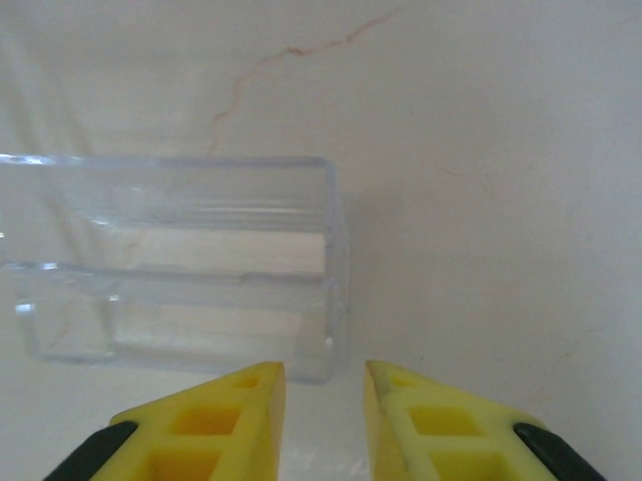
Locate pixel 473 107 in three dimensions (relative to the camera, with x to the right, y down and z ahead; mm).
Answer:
(60, -52, 153)

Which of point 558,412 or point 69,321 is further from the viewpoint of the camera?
point 69,321

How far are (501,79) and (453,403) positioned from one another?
131 millimetres

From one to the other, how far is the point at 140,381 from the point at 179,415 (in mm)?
126

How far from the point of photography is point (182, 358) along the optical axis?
0.567 feet

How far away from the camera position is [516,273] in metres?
0.155

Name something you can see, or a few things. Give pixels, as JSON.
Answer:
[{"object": "clear plastic box", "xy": [181, 271]}]

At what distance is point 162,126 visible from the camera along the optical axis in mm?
168

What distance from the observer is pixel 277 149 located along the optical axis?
6.41 inches

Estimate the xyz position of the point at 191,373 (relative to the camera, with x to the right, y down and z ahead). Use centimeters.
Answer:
(-5.6, 5.8, 17.3)

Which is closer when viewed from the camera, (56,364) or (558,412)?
(558,412)

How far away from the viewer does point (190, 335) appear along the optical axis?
0.172 meters

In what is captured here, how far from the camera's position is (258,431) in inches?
2.45

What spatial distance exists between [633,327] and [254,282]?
15.1 centimetres

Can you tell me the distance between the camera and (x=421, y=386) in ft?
0.252

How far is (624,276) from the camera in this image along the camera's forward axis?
150 mm

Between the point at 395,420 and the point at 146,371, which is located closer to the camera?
the point at 395,420

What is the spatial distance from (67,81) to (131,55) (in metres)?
0.032
